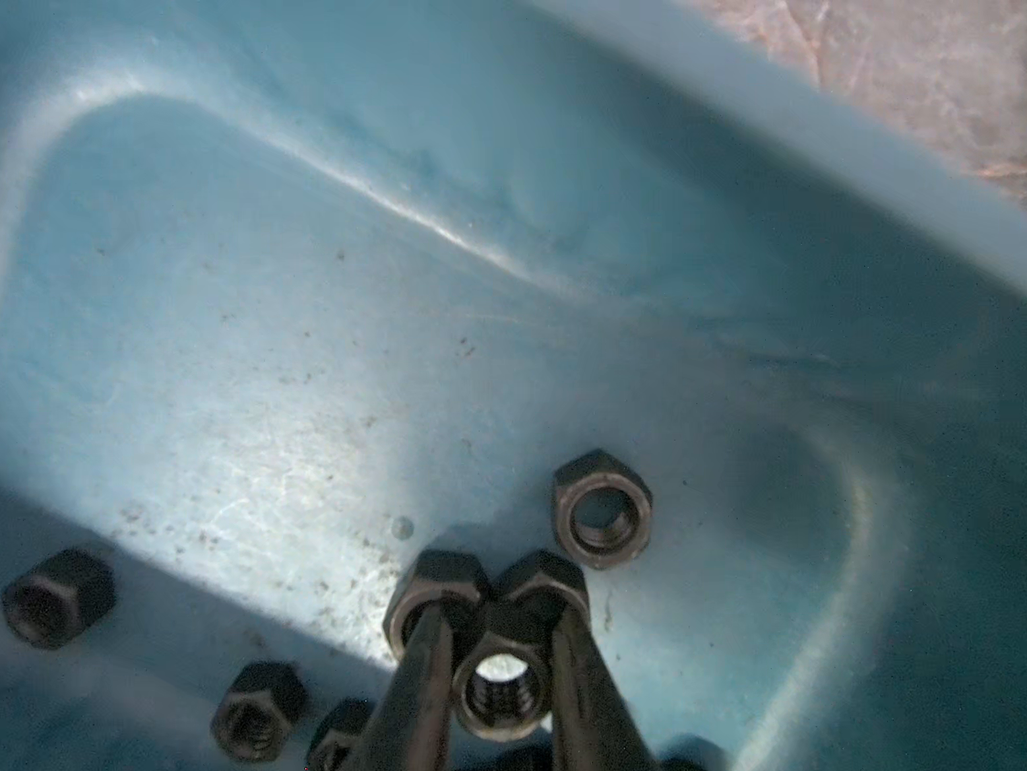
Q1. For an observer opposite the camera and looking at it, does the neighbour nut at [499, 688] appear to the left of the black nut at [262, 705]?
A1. yes

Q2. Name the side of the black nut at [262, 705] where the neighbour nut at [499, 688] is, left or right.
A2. right

